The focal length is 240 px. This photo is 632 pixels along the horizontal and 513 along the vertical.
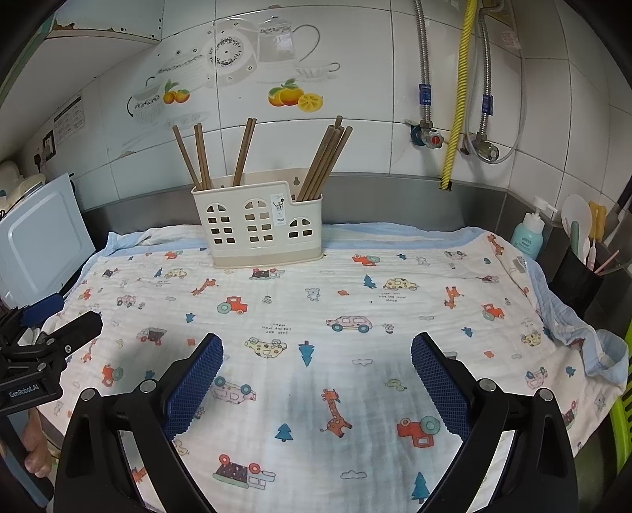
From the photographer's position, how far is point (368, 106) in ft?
1.217

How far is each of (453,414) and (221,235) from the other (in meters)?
0.375

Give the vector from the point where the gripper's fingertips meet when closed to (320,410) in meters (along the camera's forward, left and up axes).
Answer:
(0.082, -0.004, -0.104)

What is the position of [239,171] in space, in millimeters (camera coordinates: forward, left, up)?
(351, 119, 154)

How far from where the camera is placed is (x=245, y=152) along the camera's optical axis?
340 millimetres

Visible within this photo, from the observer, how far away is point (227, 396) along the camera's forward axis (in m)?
0.221

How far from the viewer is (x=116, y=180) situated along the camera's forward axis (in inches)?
17.16

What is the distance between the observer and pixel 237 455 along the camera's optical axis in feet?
0.554

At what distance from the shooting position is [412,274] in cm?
37.1

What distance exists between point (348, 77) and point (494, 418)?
1.595 feet

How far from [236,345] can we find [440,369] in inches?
9.89

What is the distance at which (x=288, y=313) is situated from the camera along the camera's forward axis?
317 millimetres

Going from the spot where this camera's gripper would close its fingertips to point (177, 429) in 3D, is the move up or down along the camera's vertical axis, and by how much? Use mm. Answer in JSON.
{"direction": "down", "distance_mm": 18}

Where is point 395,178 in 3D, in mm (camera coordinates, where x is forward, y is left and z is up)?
(433, -157, 176)

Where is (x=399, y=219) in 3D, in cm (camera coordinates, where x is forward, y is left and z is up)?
(48.5, -17.7, 10.3)

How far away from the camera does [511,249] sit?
35.0 centimetres

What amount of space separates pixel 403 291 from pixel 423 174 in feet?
0.889

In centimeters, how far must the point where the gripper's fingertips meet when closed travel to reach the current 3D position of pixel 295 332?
16.8

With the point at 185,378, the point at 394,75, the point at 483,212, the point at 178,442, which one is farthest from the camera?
the point at 483,212

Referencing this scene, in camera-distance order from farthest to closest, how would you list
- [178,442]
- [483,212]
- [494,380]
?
1. [483,212]
2. [494,380]
3. [178,442]

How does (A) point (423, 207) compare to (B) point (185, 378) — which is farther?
(A) point (423, 207)

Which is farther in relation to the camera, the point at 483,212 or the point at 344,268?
the point at 483,212

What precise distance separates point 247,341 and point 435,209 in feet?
1.463

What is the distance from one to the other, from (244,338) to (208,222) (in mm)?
189

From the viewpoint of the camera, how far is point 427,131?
0.336 m

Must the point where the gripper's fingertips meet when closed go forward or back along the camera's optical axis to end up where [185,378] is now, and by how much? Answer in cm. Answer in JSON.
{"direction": "back", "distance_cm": 5.8}
